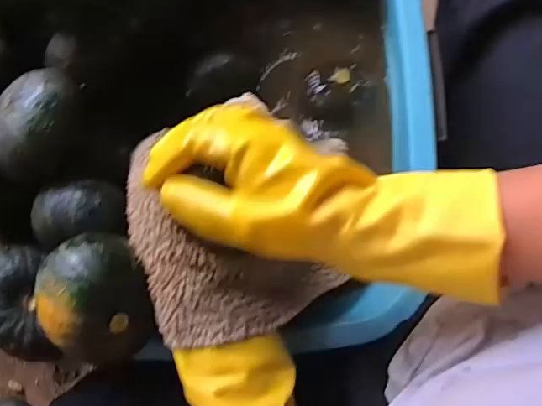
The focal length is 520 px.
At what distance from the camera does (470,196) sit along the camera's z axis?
0.282 m

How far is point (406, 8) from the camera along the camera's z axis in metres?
0.412

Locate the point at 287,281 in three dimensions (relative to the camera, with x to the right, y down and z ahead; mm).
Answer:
(12, 63, 407)

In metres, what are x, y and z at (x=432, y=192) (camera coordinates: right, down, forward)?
(0.093, -0.004, 0.290)

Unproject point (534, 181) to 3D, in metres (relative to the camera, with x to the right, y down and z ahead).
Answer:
(0.151, -0.008, 0.271)

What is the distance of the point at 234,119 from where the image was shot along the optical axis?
12.41 inches

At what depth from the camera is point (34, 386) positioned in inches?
30.11

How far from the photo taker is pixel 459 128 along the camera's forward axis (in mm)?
512

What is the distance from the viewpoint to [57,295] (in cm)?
33.8

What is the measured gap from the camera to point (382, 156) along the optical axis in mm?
508

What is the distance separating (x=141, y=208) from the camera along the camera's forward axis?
0.363m

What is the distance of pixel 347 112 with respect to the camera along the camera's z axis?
50.4cm
